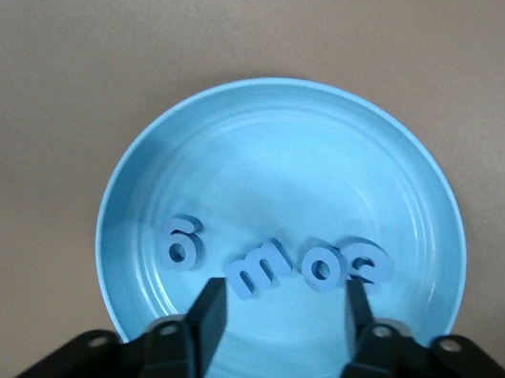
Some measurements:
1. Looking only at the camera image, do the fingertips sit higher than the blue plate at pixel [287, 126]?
no
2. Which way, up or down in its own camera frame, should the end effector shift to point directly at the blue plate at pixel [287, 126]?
up
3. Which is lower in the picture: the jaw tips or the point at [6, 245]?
the jaw tips
